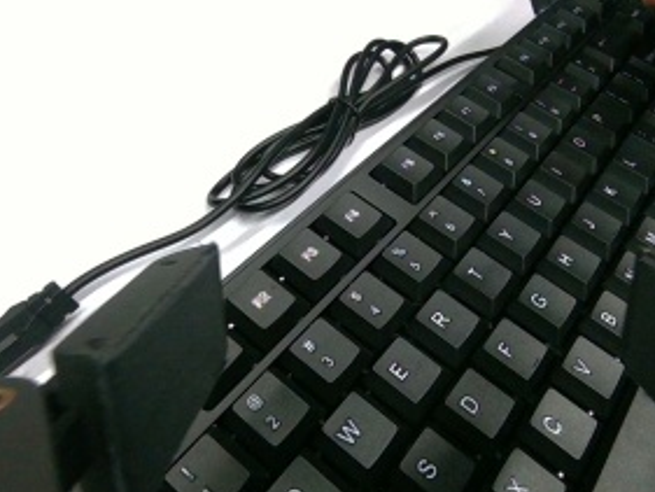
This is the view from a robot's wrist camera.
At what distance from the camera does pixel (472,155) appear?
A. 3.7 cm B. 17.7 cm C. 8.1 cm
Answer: B
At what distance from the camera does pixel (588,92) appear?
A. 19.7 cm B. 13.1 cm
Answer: A
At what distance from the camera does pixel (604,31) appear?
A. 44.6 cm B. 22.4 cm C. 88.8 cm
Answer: B
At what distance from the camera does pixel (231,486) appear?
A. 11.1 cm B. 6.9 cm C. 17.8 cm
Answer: A
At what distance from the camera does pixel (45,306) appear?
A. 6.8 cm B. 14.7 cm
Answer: B
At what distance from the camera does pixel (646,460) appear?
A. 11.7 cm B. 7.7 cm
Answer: A
